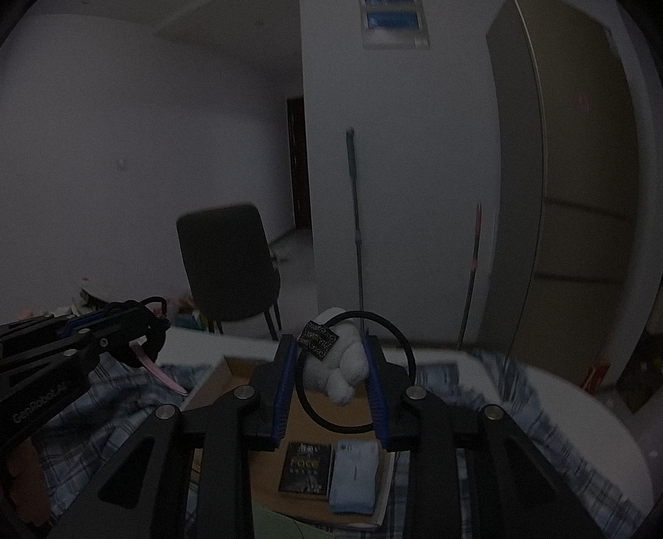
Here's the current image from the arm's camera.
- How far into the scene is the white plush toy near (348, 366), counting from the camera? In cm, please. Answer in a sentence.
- That's 10.3 cm.
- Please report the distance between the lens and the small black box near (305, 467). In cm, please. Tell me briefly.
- Depth: 20.9 cm.
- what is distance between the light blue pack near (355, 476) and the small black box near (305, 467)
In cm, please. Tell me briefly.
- 5.1 cm
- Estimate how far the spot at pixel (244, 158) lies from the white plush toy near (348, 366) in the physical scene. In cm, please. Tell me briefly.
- Roughly 313.7 cm in a straight line.
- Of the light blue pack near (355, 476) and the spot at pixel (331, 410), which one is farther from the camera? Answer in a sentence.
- It would be the spot at pixel (331, 410).
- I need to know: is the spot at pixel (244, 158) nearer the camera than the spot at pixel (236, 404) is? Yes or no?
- No
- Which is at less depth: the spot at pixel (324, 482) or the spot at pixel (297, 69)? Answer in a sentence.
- Pretty sure it's the spot at pixel (324, 482).
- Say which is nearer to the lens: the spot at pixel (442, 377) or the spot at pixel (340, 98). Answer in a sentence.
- The spot at pixel (442, 377) is closest.
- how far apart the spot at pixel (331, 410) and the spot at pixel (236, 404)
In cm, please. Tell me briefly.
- Around 27.1 cm.
